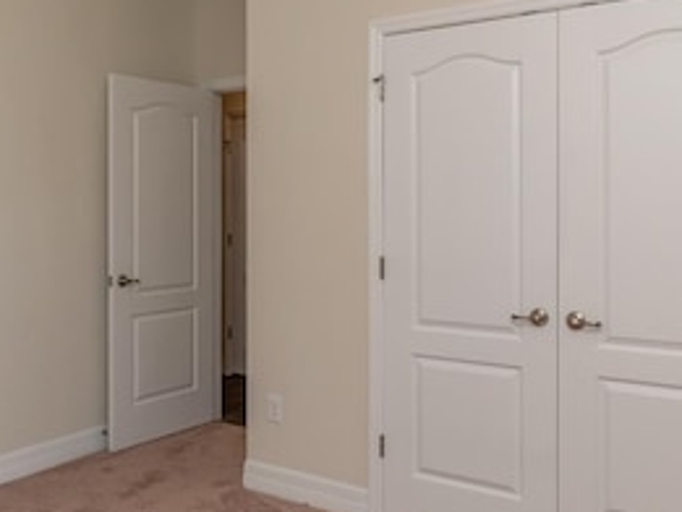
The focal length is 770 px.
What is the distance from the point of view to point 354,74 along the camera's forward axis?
329cm

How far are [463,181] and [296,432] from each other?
1383mm

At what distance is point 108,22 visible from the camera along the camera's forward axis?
163 inches

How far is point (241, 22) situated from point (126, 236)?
1511mm

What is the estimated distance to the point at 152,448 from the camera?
14.0ft

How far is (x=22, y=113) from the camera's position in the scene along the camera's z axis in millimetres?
3722

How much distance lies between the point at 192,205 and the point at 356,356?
1699 mm

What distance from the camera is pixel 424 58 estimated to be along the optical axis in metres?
3.10

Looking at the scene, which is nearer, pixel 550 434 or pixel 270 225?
pixel 550 434

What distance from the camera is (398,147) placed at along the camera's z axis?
10.5ft

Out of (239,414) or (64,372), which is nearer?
(64,372)

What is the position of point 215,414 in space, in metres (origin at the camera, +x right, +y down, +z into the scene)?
(-0.80, 0.97, 4.84)

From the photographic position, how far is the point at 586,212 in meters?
2.82

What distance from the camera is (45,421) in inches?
155

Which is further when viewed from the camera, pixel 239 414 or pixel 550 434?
pixel 239 414

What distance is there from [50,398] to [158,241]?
1.02 meters

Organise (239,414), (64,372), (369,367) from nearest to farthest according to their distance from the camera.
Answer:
(369,367) → (64,372) → (239,414)

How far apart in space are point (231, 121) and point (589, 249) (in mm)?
3573

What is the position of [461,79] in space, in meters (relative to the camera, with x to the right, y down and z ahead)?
(0.46, -0.71, 3.03)

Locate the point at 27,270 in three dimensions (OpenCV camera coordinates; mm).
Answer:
(-1600, 66, 3807)

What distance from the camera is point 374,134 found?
3.23 m

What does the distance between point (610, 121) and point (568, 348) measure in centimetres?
83

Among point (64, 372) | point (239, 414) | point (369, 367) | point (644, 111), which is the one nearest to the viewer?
point (644, 111)
